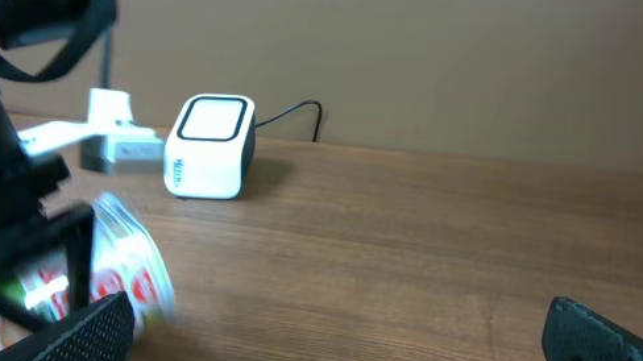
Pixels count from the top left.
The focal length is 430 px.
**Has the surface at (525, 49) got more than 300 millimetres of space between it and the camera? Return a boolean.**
True

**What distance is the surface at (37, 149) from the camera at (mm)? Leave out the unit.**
233

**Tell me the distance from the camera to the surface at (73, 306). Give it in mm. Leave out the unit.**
219

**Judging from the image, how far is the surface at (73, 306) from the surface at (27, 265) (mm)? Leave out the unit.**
31

